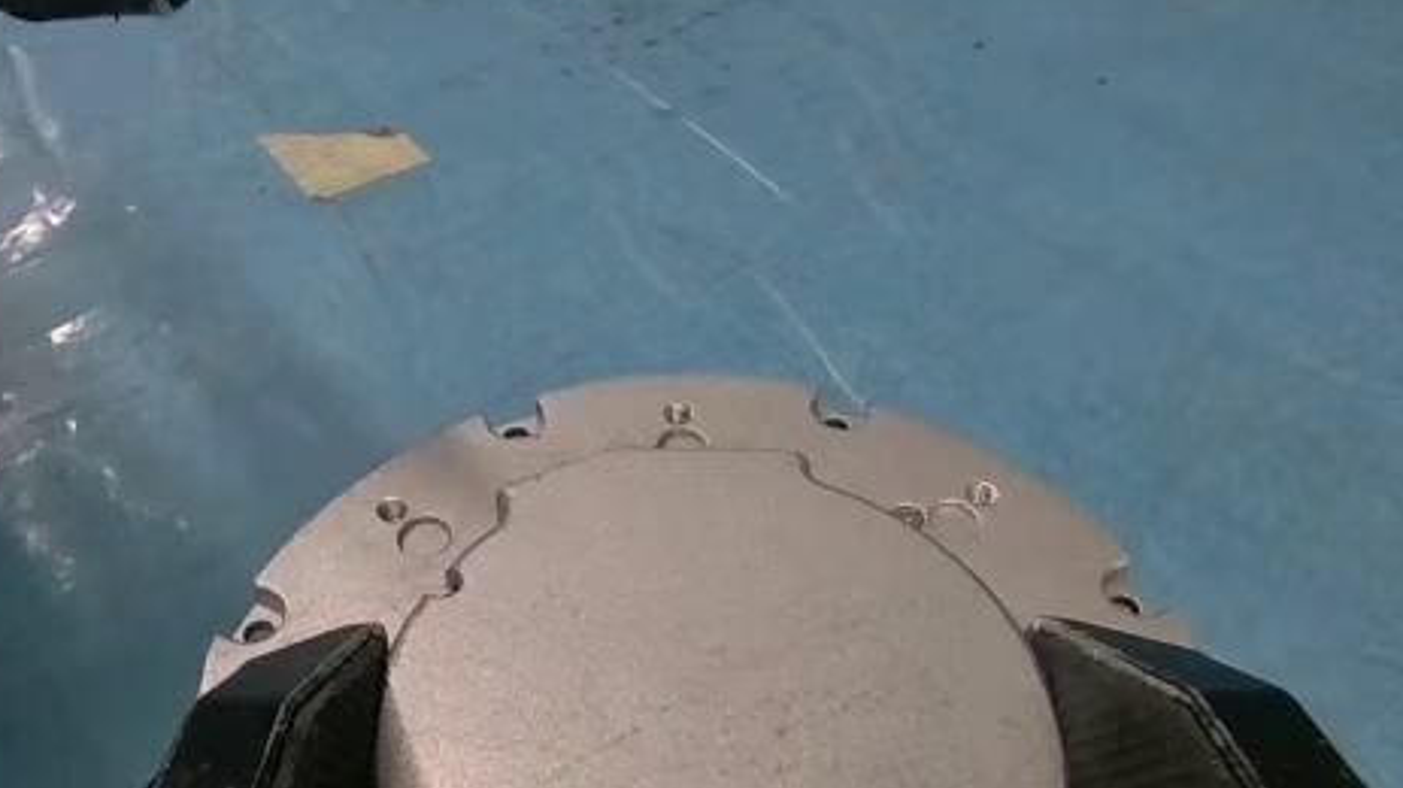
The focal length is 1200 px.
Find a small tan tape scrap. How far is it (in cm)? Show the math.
Pixel: (343, 165)
Edges: (281, 166), (429, 160)
Size in the image = √((429 - 281)² + (166 - 160)²) = 148 px
Physical size ≈ 2.9 cm
Distance = focal length · physical size / size in the image = 1200 · 2.9 / 148 = 23.5 cm
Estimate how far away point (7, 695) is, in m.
0.161
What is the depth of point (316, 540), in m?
0.112
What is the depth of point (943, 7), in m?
0.257
